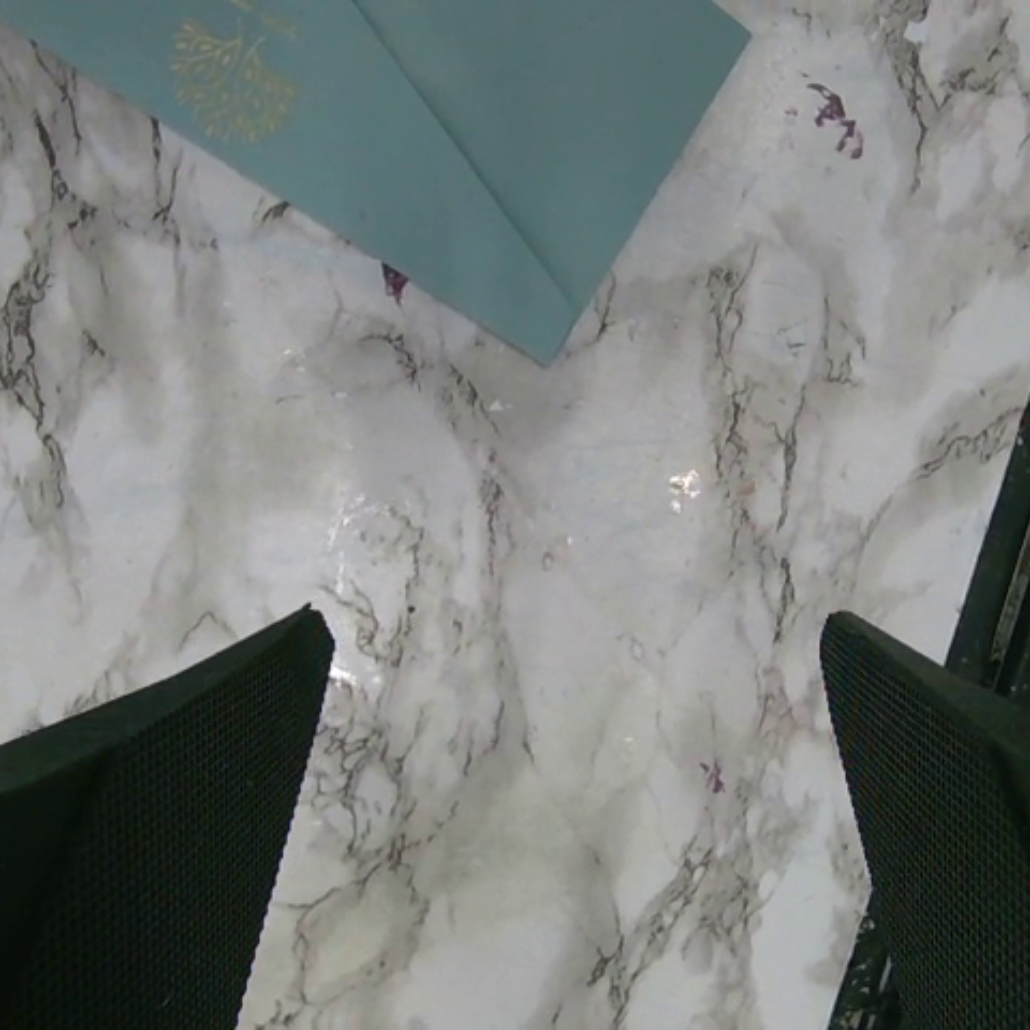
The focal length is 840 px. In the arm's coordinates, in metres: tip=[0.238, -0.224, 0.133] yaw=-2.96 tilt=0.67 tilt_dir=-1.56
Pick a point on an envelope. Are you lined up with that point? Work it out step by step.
Envelope: at (488, 144)
Where the gripper would land, going straight down: (538, 505)
Offset right in the picture ≈ -0.012 m
Offset up in the picture ≈ 0.105 m
Picture right, in the arm's axes = (cos(yaw), sin(yaw)) = (cos(-2.96), sin(-2.96)) = (-0.984, -0.181)
Picture up, in the arm's axes = (-sin(yaw), cos(yaw)) = (0.181, -0.984)
Move = offset right × picture right + offset up × picture up = -0.012 × (-0.984, -0.181) + 0.105 × (0.181, -0.984) = (0.031, -0.101) m
New position = tip + move = (0.238, -0.224) + (0.031, -0.101) = (0.269, -0.325) m
Distance to move = √(0.031² + (-0.101)²) = 0.106 m
Lined up (within 0.02 m)? 0.106 ≥ 0.02, so no
